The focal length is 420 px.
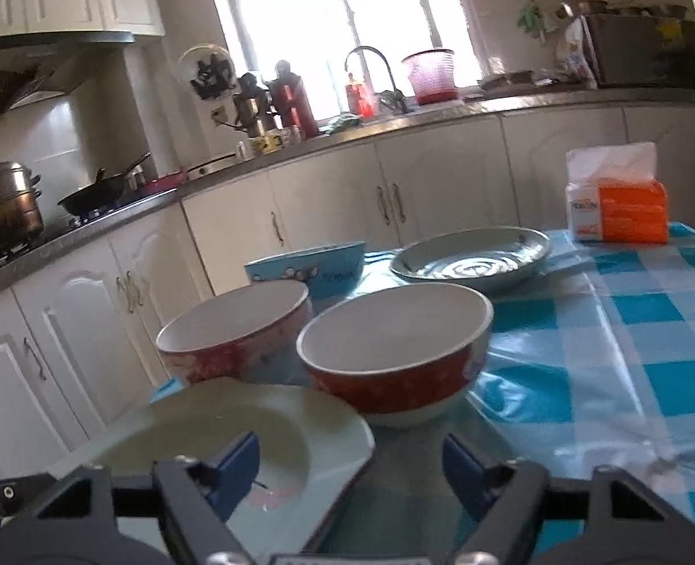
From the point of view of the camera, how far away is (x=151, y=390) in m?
1.232

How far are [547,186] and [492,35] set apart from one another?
0.739m

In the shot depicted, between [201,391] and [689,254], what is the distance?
1.470 feet

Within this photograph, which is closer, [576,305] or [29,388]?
[576,305]

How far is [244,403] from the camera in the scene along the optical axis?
0.696ft

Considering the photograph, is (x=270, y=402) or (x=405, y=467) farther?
(x=270, y=402)

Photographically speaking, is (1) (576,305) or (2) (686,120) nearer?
(1) (576,305)

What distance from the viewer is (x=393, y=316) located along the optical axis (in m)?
0.256

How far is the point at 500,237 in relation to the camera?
1.441 feet

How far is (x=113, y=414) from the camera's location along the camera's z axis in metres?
1.071

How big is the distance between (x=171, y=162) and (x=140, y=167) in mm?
153

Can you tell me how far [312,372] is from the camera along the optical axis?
20.2cm

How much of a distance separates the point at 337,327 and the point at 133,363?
1.163 m

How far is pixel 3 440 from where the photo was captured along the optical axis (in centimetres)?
71.8

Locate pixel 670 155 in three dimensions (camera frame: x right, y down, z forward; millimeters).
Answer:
(938, -414, 943)

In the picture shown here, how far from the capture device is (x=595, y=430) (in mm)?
171

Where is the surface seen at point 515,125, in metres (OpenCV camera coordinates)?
(0.463, -0.455, 1.074)
